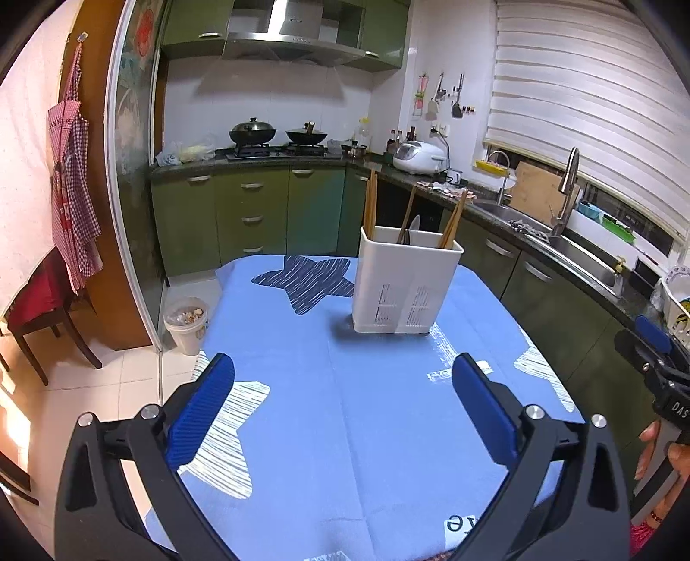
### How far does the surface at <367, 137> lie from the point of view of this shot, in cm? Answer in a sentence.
From the viewpoint of this photo, the surface at <367, 137> is 212.3 cm away.

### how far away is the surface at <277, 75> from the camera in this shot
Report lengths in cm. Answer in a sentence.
The estimated depth of the surface at <277, 75> from the camera is 157.1 cm.

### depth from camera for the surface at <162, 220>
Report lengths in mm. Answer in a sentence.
From the viewpoint of this photo, the surface at <162, 220> is 1328 mm away.

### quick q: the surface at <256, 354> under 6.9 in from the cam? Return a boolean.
False

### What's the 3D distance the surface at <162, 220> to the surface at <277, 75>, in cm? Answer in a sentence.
The distance separating the surface at <162, 220> and the surface at <277, 75> is roughly 139.8 cm.

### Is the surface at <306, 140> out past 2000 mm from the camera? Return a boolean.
False

